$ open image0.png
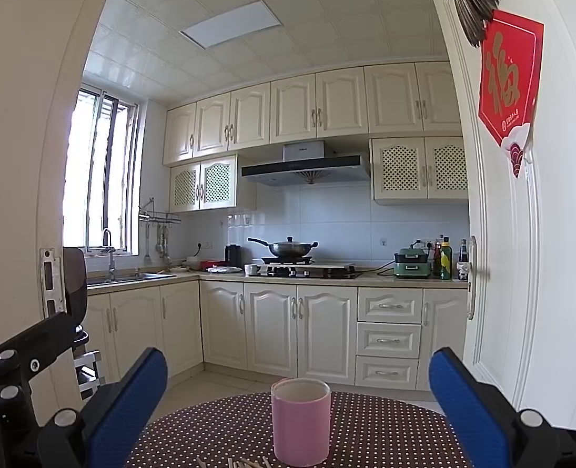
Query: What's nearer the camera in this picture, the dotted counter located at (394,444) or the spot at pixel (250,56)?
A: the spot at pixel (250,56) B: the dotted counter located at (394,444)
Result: B
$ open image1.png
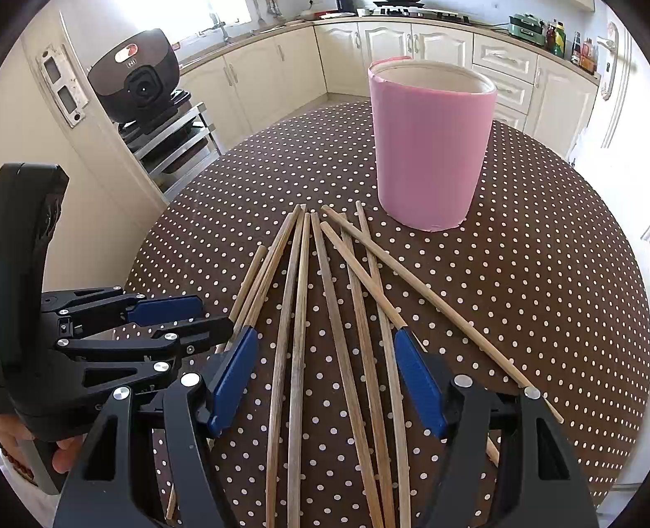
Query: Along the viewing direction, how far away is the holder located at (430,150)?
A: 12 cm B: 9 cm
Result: A
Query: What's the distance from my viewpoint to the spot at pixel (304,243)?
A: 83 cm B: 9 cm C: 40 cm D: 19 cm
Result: D
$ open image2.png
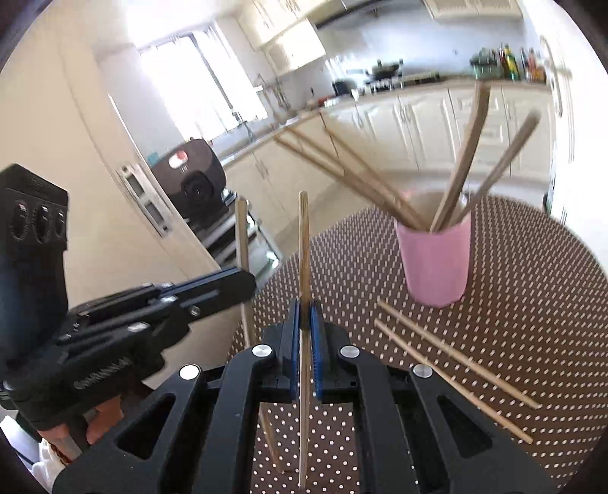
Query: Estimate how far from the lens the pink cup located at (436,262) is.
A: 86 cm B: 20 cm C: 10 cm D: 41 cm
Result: B
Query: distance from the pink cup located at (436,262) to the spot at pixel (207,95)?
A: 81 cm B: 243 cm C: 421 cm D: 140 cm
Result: B
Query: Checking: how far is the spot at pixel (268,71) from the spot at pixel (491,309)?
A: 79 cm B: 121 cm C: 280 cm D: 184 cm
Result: C
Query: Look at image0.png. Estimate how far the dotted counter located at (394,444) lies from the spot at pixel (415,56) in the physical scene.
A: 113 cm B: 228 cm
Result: B
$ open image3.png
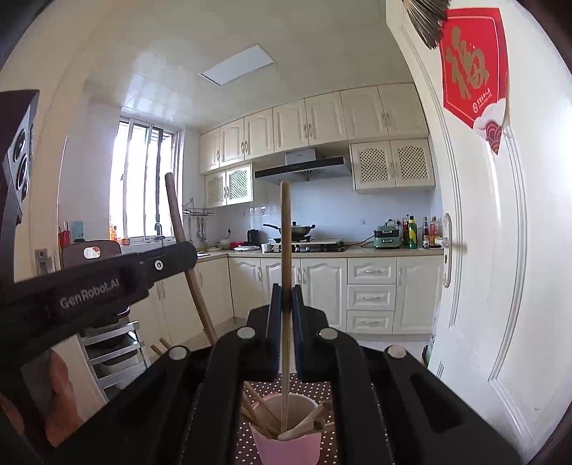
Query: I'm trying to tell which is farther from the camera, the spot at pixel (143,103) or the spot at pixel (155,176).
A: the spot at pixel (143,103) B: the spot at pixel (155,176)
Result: B
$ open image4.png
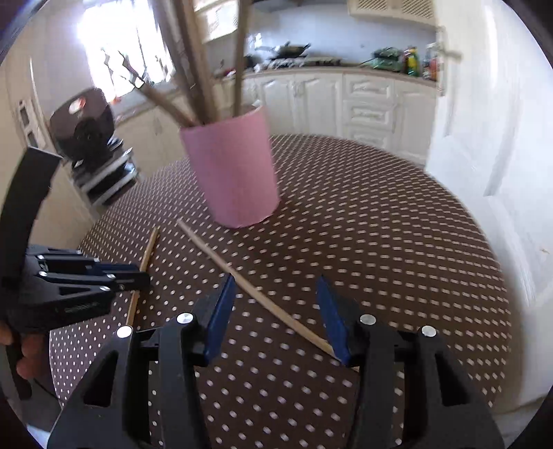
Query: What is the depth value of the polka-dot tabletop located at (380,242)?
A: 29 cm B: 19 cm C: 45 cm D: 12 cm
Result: B
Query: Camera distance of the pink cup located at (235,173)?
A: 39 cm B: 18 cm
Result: B
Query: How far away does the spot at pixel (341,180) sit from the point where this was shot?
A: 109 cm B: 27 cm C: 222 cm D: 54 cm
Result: B
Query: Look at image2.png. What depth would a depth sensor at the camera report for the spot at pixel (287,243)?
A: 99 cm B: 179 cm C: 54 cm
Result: B
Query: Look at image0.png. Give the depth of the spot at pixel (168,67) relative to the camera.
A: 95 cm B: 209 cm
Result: B
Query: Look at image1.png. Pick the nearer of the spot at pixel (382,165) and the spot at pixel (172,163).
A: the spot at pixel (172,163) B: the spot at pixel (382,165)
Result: B
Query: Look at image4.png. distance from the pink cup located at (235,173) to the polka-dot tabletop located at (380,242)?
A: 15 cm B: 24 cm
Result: A
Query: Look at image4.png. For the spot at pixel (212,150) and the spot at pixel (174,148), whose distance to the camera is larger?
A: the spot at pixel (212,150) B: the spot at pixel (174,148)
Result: B
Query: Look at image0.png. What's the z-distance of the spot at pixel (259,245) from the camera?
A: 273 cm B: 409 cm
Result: A
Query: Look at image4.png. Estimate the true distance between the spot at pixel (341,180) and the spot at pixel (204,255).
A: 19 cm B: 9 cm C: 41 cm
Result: A
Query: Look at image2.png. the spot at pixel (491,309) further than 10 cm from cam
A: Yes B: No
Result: A
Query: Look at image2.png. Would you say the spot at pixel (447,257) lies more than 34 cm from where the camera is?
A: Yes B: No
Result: B
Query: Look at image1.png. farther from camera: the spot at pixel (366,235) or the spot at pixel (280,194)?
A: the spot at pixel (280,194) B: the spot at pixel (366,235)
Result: A
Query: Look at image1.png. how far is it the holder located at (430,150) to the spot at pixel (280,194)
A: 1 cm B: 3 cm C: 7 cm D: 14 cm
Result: D
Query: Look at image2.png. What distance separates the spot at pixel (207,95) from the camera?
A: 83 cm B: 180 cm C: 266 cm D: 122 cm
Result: B
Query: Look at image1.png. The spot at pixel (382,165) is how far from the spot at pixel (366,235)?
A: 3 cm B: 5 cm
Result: B
